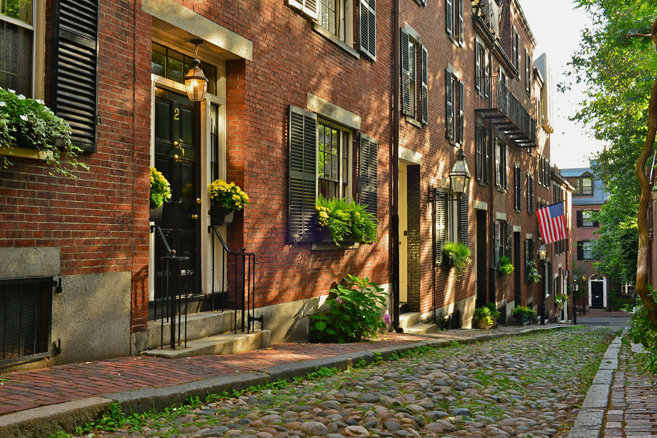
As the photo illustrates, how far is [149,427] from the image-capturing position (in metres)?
4.18

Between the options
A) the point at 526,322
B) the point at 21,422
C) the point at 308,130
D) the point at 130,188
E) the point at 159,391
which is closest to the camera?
the point at 21,422

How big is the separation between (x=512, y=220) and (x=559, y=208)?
2.17 m

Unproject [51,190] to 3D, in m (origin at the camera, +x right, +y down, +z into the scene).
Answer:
(-2.41, -0.25, 5.21)

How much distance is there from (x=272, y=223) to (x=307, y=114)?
6.29ft

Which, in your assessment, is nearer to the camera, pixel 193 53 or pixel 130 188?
pixel 130 188

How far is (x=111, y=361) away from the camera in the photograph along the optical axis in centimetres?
560

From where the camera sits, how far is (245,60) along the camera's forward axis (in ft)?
25.6

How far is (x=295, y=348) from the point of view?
313 inches

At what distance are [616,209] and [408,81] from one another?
21676 mm

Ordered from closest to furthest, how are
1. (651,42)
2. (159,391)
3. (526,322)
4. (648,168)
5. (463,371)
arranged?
(159,391)
(463,371)
(648,168)
(651,42)
(526,322)

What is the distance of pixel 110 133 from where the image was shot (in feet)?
19.1

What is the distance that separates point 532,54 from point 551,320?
16.0 m

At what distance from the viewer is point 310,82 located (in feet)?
30.8

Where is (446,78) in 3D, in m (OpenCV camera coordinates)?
(3.17, -3.76, 16.06)

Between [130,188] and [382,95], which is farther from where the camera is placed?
[382,95]

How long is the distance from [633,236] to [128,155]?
2963cm

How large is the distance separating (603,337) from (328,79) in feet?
36.4

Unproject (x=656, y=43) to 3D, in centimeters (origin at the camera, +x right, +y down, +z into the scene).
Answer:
(296, -159, 541)

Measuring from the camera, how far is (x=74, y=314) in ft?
17.7

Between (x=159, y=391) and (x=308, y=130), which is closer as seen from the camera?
(x=159, y=391)

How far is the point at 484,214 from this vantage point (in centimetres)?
2003

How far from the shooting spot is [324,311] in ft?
32.1
